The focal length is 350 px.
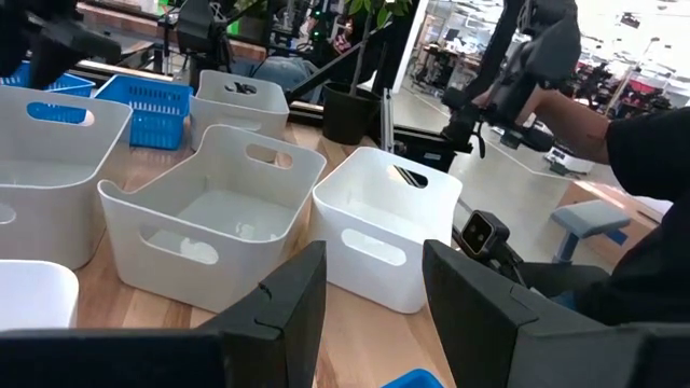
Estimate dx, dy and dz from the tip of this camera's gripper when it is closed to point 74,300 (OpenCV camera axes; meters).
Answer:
(-0.139, 0.029, 0.053)

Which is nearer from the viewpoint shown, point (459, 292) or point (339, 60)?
point (459, 292)

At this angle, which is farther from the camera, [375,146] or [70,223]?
[375,146]

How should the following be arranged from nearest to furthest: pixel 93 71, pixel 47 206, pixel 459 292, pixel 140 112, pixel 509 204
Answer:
pixel 459 292, pixel 47 206, pixel 140 112, pixel 93 71, pixel 509 204

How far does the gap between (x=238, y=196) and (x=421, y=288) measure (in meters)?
0.247

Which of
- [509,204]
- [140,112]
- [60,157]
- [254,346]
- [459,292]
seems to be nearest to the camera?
[254,346]

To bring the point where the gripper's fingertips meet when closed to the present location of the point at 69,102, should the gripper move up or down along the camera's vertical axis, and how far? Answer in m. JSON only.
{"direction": "up", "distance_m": 0.120}

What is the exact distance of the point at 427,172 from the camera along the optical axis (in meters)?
0.453

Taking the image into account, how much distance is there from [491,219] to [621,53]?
4.011 m

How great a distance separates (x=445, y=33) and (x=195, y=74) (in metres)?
3.632

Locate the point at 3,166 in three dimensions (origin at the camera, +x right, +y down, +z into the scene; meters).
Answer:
(-0.357, -0.032, 0.359)

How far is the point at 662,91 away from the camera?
125.42 inches

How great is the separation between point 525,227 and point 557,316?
2779 mm

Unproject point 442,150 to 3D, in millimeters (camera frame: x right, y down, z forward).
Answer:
(234, -116, 863)

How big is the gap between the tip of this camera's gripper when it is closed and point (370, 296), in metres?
0.232

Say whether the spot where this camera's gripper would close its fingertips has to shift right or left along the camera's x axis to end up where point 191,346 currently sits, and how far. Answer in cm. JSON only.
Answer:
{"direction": "left", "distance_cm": 2.6}

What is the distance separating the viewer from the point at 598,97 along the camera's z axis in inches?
134.53

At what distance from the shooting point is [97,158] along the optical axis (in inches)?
15.78

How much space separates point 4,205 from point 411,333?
0.314 meters

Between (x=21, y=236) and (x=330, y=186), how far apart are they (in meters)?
0.250

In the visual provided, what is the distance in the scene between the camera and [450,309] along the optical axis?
0.281 feet

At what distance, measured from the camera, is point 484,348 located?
0.228ft

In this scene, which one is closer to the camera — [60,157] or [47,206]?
[47,206]

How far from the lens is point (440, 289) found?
0.090 metres

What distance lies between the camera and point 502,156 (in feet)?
13.101

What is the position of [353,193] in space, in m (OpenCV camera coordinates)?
(0.007, -0.005, 0.478)

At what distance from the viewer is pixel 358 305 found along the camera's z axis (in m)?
0.320
